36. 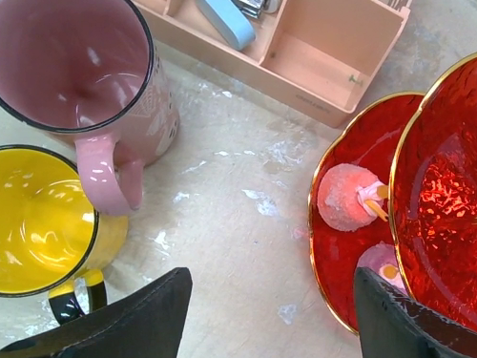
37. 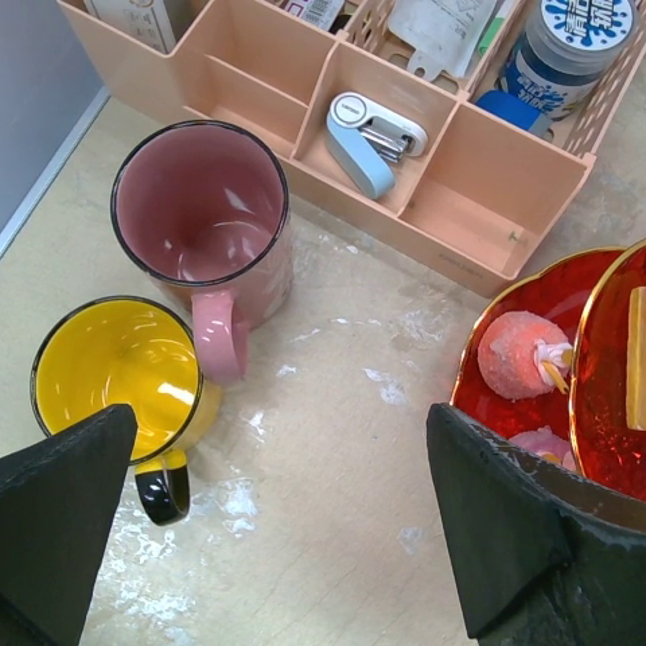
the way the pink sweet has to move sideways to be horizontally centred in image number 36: left.
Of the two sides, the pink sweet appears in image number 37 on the right.
